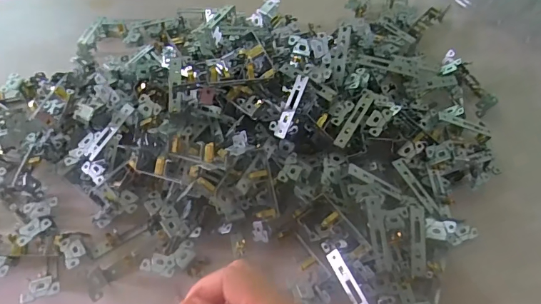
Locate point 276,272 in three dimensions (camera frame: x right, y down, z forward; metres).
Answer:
(0.006, 0.115, 0.389)

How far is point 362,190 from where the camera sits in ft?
1.343

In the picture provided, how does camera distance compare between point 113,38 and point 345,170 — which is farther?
point 113,38

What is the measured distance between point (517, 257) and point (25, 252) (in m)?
0.502

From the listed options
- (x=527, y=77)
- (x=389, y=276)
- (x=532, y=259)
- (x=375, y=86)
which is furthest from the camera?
(x=527, y=77)

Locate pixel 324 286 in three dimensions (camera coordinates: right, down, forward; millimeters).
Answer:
(52, 130, 393)

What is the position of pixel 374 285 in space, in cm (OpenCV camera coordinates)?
(9.5, 12.2, 37.1)

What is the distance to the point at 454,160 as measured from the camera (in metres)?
0.445

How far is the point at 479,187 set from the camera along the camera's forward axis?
1.454 ft

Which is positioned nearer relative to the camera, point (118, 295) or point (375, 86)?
point (118, 295)

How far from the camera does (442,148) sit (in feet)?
1.355

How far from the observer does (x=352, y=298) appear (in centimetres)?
36.5

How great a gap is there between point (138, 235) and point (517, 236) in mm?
404

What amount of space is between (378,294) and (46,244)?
325 millimetres

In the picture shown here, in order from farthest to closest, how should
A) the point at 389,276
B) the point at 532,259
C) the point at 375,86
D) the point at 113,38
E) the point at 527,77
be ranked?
the point at 113,38 → the point at 527,77 → the point at 375,86 → the point at 532,259 → the point at 389,276

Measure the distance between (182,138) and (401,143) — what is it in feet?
0.807

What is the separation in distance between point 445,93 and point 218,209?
13.10 inches

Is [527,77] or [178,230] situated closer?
[178,230]

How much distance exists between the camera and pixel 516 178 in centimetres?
47.2

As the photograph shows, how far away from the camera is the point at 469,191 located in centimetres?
44.2

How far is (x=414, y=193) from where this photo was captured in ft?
1.417

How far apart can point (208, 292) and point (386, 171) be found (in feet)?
0.869

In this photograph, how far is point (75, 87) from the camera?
0.485 metres
